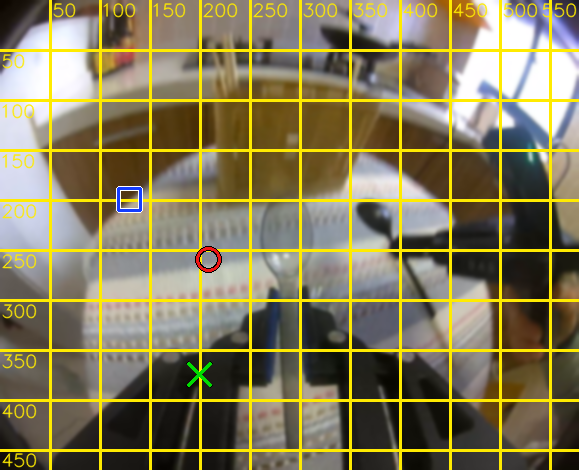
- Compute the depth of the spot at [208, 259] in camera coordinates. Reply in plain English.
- I'd say 22.9cm.
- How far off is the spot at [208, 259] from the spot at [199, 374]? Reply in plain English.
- Roughly 18.0cm in a straight line.
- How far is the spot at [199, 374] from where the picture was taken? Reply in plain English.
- It's about 6.0cm away.
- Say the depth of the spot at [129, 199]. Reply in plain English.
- Roughly 44.6cm.
